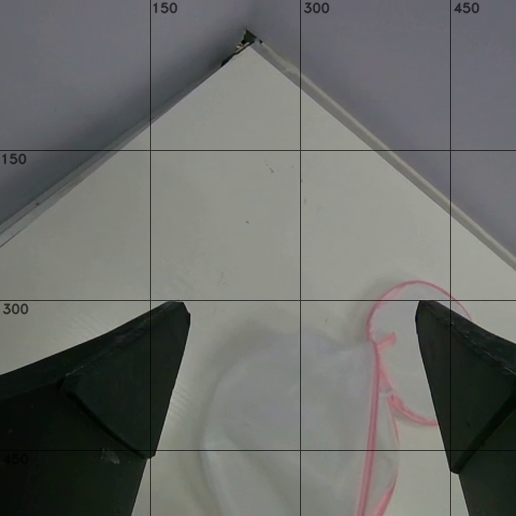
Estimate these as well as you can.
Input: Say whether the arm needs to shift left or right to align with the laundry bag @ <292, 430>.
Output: left
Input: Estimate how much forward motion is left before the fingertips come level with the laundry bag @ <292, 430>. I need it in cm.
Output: 2.5 cm
